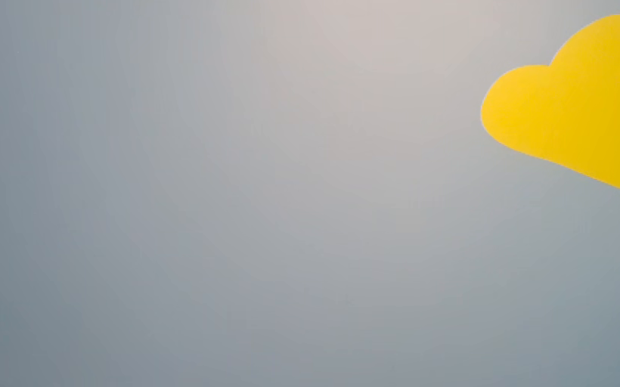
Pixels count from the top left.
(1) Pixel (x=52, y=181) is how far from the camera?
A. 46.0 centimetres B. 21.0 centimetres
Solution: A
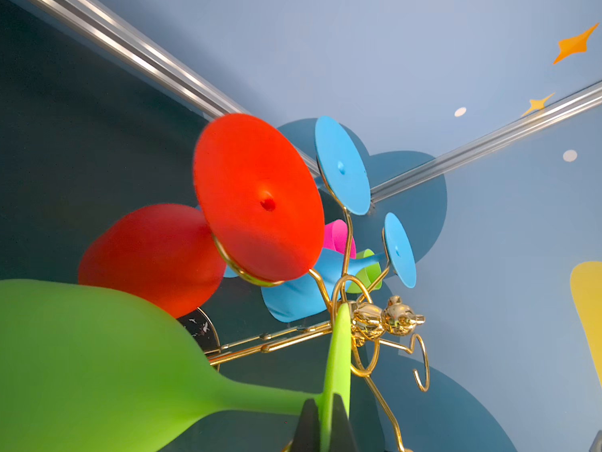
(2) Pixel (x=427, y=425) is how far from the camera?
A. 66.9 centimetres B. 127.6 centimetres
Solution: A
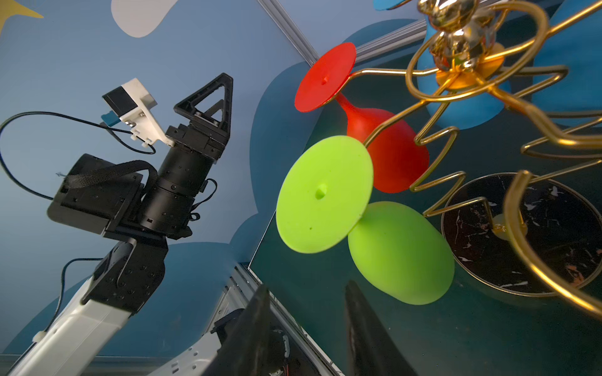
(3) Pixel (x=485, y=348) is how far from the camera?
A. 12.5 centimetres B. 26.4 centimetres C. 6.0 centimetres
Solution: B
